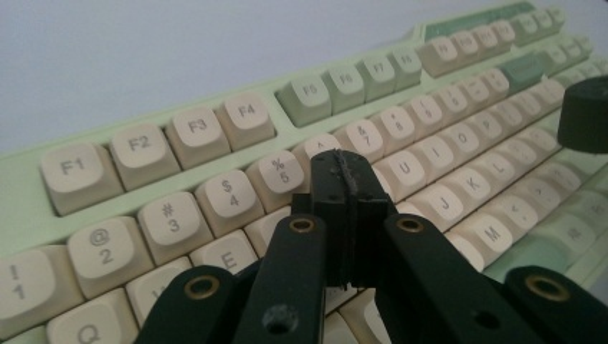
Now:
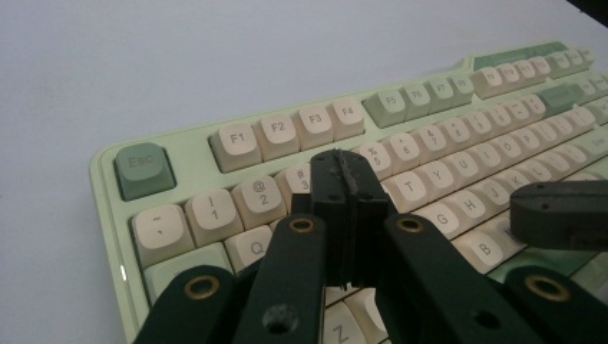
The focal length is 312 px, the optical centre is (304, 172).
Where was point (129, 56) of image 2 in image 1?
out of view
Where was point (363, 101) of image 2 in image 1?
[277, 92]
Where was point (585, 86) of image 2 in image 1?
[555, 54]
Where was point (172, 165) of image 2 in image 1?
out of view
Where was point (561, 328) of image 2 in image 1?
on the gripper
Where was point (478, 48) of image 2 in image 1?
[437, 13]
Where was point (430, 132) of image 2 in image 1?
[362, 129]
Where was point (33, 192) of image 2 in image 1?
out of view
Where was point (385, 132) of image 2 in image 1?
[304, 132]
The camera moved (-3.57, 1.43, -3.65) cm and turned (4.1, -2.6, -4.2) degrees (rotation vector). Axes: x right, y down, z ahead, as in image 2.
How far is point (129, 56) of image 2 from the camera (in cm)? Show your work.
In image 1: out of view, so can't triangulate
Depth ≈ 19.9 cm
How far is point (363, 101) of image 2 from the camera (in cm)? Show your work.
In image 1: (277, 92)
Lens distortion: small
Corrected for the turn = (277, 92) rotated by (-4.1, 2.6, 4.2) degrees = (297, 114)
Shift in x = 297 - 363 = -66 px
Pixels from centre = 297 - 304 = -7 px
Depth = (focal length * move right - pixels from centre * move ahead) / shift = (312 * (-3.57) - (-7) * (-3.65)) / (-66) = (-1113.84 - 25.55) / (-66) = -1139.39 / (-66) = 17.3 cm
